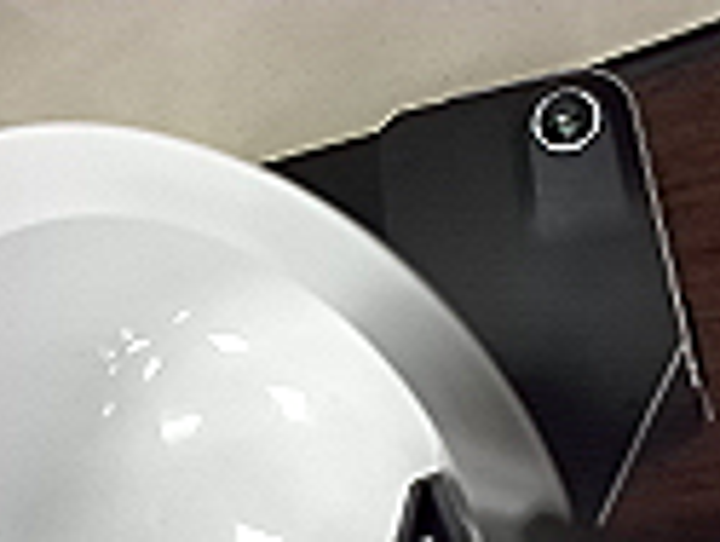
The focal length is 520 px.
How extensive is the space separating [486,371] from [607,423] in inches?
11.23

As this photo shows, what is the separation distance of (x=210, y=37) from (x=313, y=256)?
39.34 inches

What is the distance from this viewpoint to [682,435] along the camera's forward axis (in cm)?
35.1

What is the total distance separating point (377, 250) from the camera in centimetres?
12.0

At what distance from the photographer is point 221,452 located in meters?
0.17

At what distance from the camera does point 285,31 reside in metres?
0.90

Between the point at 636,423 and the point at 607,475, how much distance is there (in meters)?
0.04

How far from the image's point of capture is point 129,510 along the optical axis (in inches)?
6.58

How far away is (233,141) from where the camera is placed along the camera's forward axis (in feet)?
2.79

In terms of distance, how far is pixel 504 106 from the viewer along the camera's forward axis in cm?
44.7

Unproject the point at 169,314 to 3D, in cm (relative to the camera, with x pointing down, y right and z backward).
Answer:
(1.3, -5.9, -16.6)

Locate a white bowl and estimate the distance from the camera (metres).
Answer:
(123,360), 0.172 metres

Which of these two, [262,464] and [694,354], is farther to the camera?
[694,354]

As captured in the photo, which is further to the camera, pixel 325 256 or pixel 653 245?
pixel 653 245

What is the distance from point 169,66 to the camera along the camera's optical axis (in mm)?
1021

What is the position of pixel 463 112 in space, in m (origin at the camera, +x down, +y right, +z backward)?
(-0.143, 0.094, -0.463)

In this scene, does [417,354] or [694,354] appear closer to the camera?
[417,354]

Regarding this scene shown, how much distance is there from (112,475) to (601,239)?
1.163 ft
